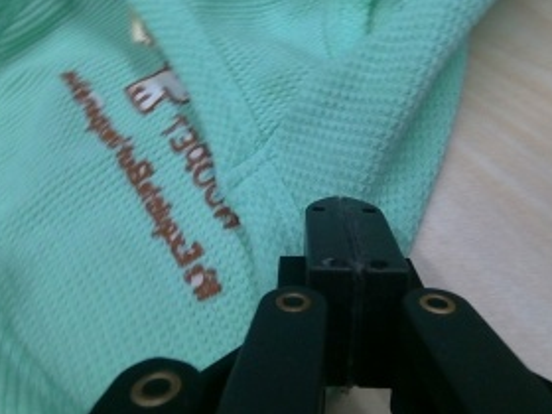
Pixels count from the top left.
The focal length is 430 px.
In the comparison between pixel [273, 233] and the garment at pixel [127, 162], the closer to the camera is pixel [273, 233].
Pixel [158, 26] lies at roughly 5 inches from the camera.
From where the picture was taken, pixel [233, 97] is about 5 inches away.
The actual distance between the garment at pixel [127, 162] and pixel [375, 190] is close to 3 inches.
